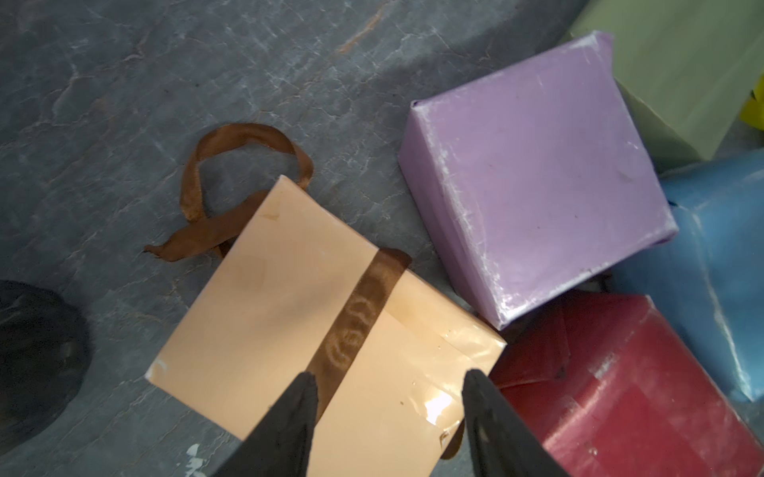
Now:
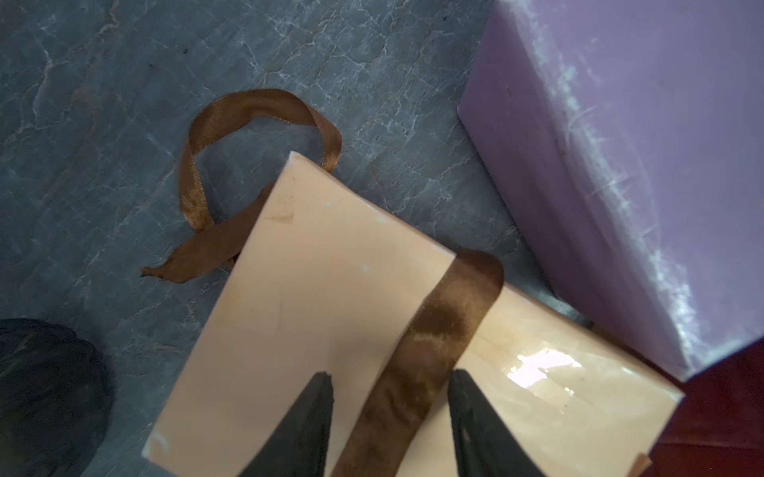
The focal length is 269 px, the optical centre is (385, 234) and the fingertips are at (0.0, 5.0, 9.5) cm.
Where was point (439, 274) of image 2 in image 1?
[369, 260]
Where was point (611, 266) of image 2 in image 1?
[466, 262]
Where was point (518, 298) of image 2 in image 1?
[415, 278]
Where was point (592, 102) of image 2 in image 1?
[455, 171]
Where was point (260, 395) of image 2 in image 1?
[243, 335]
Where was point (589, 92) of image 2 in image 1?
[454, 165]
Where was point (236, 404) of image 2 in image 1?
[224, 341]
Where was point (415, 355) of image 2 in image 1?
[351, 309]
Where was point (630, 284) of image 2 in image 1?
[473, 272]
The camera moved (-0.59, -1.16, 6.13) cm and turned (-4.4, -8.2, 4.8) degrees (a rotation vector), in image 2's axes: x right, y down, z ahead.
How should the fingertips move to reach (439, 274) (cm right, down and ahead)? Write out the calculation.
Same point in image 1: (369, 260)
Lens distortion: small
Corrected for the turn = (369, 260) rotated by (4.4, 8.2, -4.8) degrees = (409, 239)
Parallax in y = 239 - 274 = -35 px
Pixels from centre = 239 - 234 = 5 px
Depth = (focal length * move down - pixels from centre * move ahead) / parallax = (269 * (-1.16) - 5 * 6.13) / (-35) = (-312.04 - 30.65) / (-35) = -342.69 / (-35) = 9.8 cm
Right of the camera = (x - centre x) * depth / focal length = (439 - 385) * 9.8 / 269 = 2.0 cm
Down from the camera = (y - centre y) * depth / focal length = (274 - 234) * 9.8 / 269 = 1.5 cm
From the fingertips = (right, down, depth) - fingertips = (2.0, 1.5, 9.8) - (0.0, 5.0, 9.5) = (2.0, -3.5, 0.3) cm
Is that point where the fingertips would close? no
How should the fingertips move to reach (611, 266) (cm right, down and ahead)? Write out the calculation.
Same point in image 1: (466, 262)
Lens distortion: small
Corrected for the turn = (466, 262) rotated by (4.4, 8.2, -4.8) degrees = (511, 233)
Parallax in x = 511 - 611 = -100 px
Pixels from centre = 511 - 385 = 126 px
Depth = (focal length * move right - pixels from centre * move ahead) / parallax = (269 * (-0.59) - 126 * 6.13) / (-100) = (-158.71 - 772.38) / (-100) = -931.09 / (-100) = 9.3 cm
Right of the camera = (x - centre x) * depth / focal length = (611 - 385) * 9.3 / 269 = 7.8 cm
Down from the camera = (y - centre y) * depth / focal length = (266 - 234) * 9.3 / 269 = 1.1 cm
From the fingertips = (right, down, depth) - fingertips = (7.8, 1.1, 9.3) - (0.0, 5.0, 9.5) = (7.8, -3.9, -0.2) cm
Is that point where the fingertips would close? no
